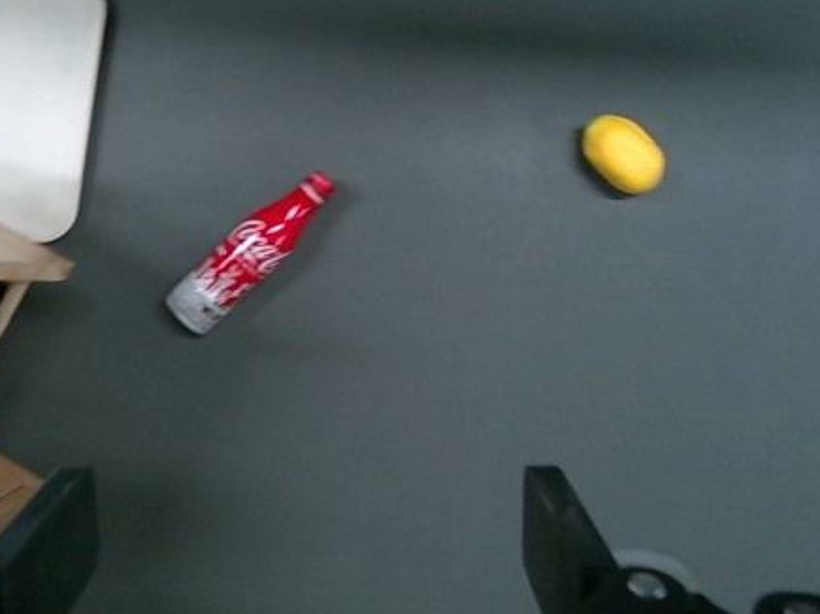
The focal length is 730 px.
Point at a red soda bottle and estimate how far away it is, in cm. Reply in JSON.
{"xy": [261, 240], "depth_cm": 67.7}
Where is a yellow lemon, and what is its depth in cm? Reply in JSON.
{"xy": [626, 155], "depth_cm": 67.5}
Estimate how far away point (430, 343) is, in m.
0.716
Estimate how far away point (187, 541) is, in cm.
72.2
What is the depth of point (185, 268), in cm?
72.6
